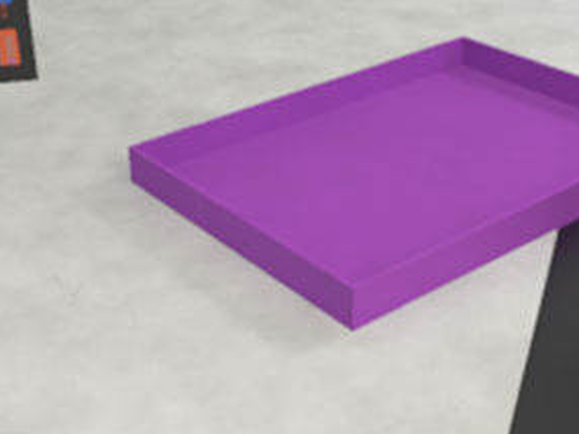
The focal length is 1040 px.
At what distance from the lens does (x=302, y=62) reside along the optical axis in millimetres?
864

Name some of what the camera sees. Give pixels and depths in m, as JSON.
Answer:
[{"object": "tray", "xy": [410, 172], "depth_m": 0.681}]

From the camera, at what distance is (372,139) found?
2.377 ft

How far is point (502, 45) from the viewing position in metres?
0.891

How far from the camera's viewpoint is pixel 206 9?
989 mm
